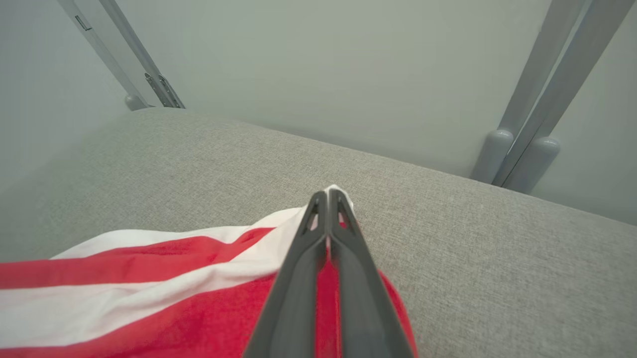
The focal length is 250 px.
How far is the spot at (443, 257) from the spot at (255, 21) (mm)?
527 millimetres
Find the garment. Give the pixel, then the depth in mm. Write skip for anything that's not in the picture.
(149, 293), 131 millimetres
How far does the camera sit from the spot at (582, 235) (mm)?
164 millimetres
